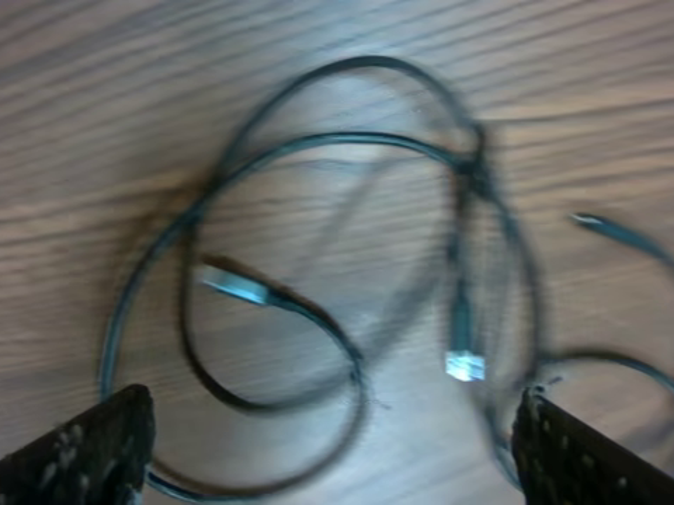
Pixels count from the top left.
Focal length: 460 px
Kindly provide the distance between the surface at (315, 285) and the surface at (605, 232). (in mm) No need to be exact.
143 mm

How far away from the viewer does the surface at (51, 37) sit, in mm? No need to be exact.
173 mm

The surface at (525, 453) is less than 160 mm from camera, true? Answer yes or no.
Yes

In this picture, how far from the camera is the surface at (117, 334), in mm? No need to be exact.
206 mm

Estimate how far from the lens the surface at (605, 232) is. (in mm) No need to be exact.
219 mm

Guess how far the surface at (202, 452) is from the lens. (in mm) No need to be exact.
227 mm

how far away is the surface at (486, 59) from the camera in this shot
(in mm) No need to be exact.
193 mm

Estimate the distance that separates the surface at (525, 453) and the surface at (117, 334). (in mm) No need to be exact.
180 mm

